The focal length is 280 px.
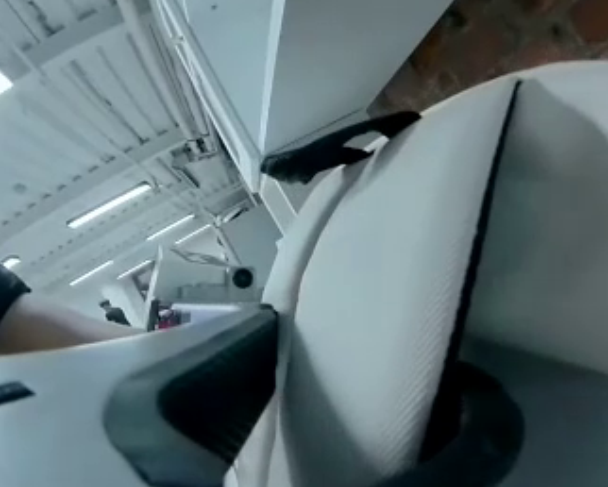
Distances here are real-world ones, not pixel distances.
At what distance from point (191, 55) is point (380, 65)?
386mm

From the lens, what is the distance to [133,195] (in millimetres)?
3276

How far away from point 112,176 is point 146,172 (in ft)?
1.46

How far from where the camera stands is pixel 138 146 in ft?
10.07

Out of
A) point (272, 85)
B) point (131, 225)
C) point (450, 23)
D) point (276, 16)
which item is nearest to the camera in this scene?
point (276, 16)

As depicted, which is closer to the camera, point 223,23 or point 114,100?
point 223,23

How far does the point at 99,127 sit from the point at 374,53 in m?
3.08

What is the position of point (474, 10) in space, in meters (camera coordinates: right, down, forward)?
(0.231, -0.298, 0.261)

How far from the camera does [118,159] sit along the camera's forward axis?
9.910 ft

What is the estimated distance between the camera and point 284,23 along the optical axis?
163 millimetres

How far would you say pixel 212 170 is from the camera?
3601 millimetres

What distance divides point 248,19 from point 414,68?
13.67 inches

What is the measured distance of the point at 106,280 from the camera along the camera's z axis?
4.18m

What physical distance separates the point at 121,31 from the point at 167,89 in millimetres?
575

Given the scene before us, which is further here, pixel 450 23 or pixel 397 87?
pixel 397 87

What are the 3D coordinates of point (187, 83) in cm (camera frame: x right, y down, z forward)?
(-93.2, -120.1, 191.7)

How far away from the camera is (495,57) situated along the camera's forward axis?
0.937 feet

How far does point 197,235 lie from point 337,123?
3908 mm

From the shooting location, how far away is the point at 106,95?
79.21 inches

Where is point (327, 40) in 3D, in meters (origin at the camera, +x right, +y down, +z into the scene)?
(0.020, -0.180, 0.213)

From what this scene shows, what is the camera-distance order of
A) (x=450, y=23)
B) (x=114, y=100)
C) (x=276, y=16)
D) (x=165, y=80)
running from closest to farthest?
1. (x=276, y=16)
2. (x=450, y=23)
3. (x=165, y=80)
4. (x=114, y=100)

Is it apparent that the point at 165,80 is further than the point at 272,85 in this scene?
Yes

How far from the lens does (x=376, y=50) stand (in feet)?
0.93
